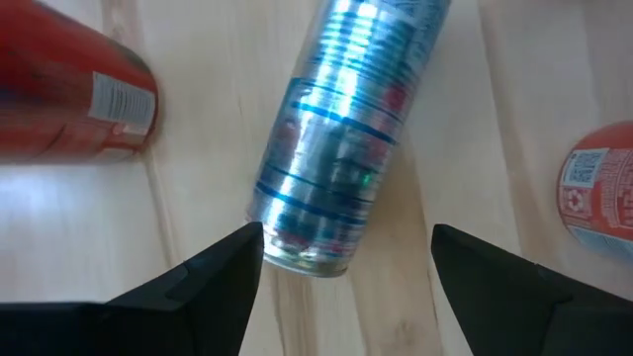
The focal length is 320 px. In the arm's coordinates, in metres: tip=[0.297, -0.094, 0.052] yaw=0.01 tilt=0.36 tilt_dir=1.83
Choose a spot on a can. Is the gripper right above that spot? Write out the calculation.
Can: at (80, 89)
Where the gripper would land: (349, 229)
Gap right in the picture ≈ -0.099 m
Gap up in the picture ≈ 0.054 m
Picture right, in the arm's axes = (cos(yaw), sin(yaw)) = (cos(0.01), sin(0.01)) = (1.000, 0.010)
Picture up, in the arm's axes = (-sin(yaw), cos(yaw)) = (-0.010, 1.000)
Move = gap right * picture right + gap up * picture up = -0.099 * (1.000, 0.010) + 0.054 * (-0.010, 1.000) = (-0.100, 0.053) m
Target = tip + move = (0.297, -0.094) + (-0.100, 0.053) = (0.197, -0.041) m
Length of the move = sqrt((-0.100)^2 + 0.053^2) = 0.113 m
Lined up (within 0.02 m)? 0.113 >= 0.02, so no
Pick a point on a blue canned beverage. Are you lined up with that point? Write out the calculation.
Blue canned beverage: at (372, 36)
Where the gripper would land: (349, 229)
Gap right in the picture ≈ 0.009 m
Gap up in the picture ≈ 0.071 m
Picture right, in the arm's axes = (cos(yaw), sin(yaw)) = (cos(0.01), sin(0.01)) = (1.000, 0.010)
Picture up, in the arm's axes = (-sin(yaw), cos(yaw)) = (-0.010, 1.000)
Move = gap right * picture right + gap up * picture up = 0.009 * (1.000, 0.010) + 0.071 * (-0.010, 1.000) = (0.008, 0.071) m
Target = tip + move = (0.297, -0.094) + (0.008, 0.071) = (0.305, -0.023) m
Length of the move = sqrt(0.008^2 + 0.071^2) = 0.071 m
Lined up (within 0.02 m)? 0.071 >= 0.02, so no
